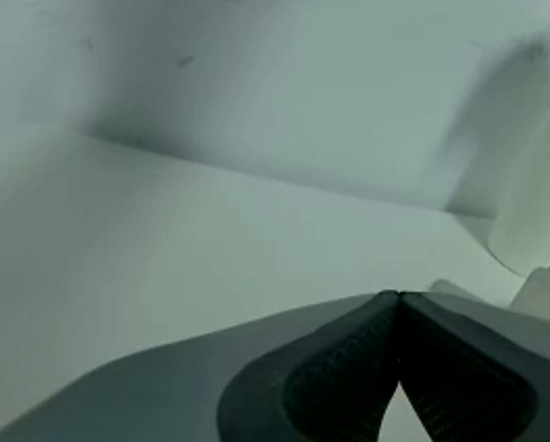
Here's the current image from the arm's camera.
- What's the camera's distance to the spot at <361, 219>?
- about 32.5cm
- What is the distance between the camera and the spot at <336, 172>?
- about 36.1cm
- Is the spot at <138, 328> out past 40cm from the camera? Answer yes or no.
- no
